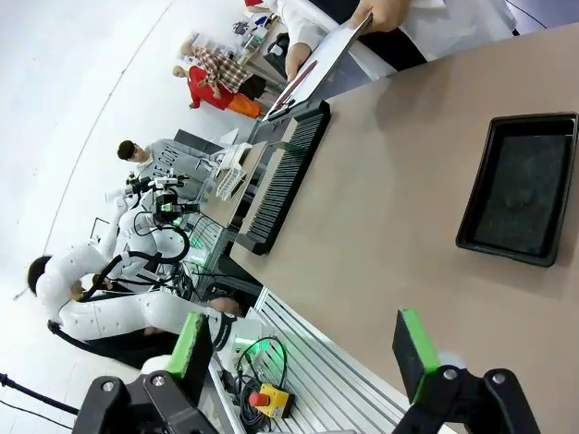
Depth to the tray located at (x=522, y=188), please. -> 33.1 centimeters.
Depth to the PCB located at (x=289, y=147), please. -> 101.3 centimeters.
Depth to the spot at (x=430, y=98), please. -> 57.4 centimeters.
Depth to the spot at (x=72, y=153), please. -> 432.1 centimeters.
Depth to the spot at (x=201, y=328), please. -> 12.6 centimeters.
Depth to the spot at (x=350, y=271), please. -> 58.5 centimeters.
